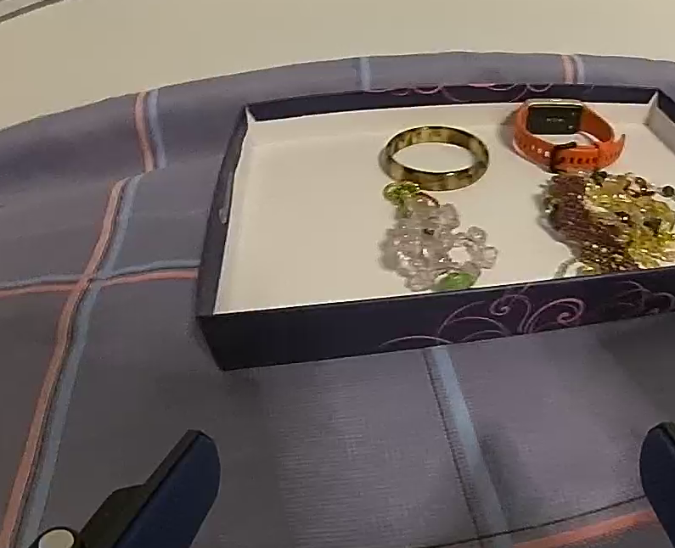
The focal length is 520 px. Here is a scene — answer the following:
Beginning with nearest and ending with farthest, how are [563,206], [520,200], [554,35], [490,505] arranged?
[490,505]
[563,206]
[520,200]
[554,35]

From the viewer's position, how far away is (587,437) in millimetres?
161

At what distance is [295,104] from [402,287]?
16.1 cm

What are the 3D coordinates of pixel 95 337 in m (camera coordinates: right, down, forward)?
(-0.115, 0.028, 0.225)

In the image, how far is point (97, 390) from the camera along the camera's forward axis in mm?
201

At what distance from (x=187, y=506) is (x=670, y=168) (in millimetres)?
336

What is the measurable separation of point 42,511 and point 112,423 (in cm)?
4.7

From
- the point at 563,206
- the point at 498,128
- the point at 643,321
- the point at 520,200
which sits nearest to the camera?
the point at 643,321

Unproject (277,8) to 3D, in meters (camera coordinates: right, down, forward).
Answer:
(-0.052, -0.198, 0.354)

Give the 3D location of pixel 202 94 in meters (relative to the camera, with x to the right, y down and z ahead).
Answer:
(-0.106, -0.135, 0.372)

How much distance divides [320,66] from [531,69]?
0.17m

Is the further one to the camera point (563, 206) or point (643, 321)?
point (563, 206)

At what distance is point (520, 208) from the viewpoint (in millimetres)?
265

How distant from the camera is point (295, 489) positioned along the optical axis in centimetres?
16.2

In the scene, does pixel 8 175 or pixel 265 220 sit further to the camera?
pixel 8 175

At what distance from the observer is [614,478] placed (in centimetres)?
14.7

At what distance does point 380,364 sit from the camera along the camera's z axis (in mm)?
201

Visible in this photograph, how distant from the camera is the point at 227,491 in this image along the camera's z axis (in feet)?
0.54

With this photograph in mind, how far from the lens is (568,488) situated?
0.15 metres

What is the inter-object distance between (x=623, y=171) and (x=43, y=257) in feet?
1.19

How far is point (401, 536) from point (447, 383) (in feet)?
0.21

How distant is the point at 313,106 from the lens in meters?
0.33

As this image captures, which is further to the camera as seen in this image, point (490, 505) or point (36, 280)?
point (36, 280)
